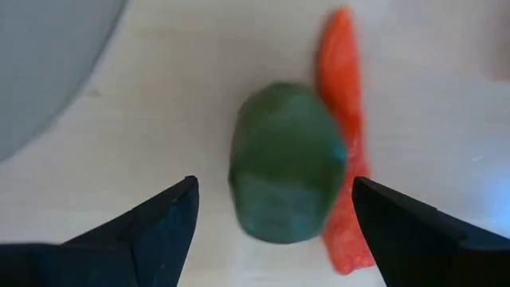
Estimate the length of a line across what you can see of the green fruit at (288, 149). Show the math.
Real span ≈ 6.8 cm
Edges: (273, 242), (300, 84)
Apparent span = √((300 − 273)² + (242 − 84)²) = 160 px
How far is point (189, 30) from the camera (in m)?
0.107
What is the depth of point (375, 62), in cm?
11.7
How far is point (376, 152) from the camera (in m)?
0.136
